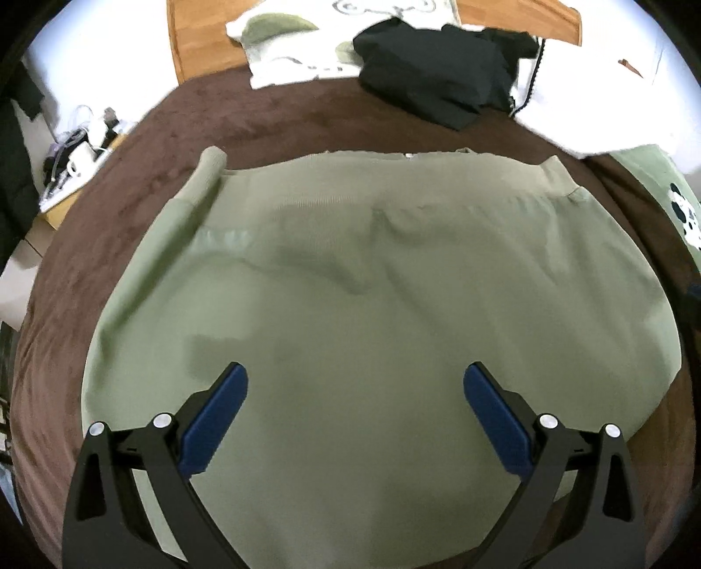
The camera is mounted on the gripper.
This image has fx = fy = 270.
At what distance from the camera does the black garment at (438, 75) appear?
approximately 299 mm

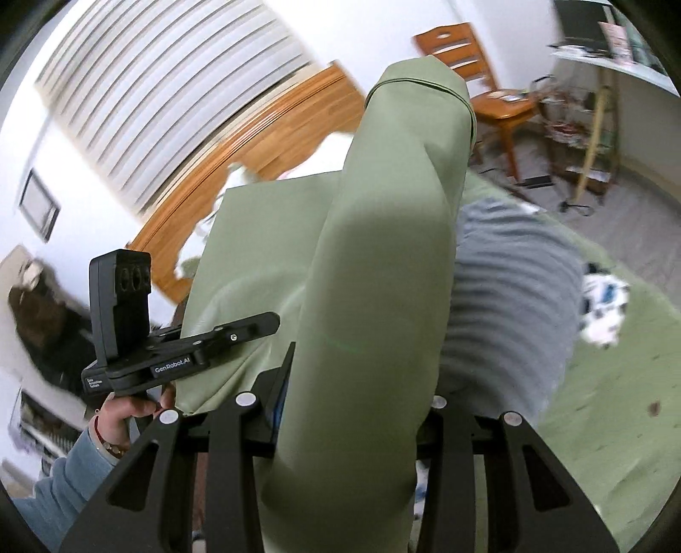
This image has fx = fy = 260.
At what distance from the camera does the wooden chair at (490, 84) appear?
approximately 981 mm

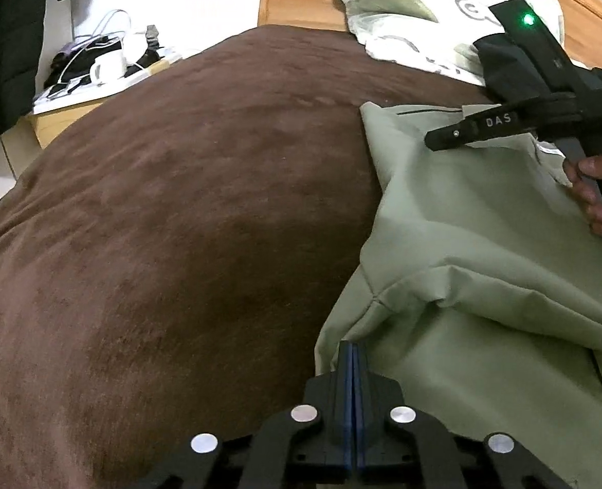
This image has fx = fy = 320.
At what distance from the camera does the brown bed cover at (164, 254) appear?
approximately 146 mm

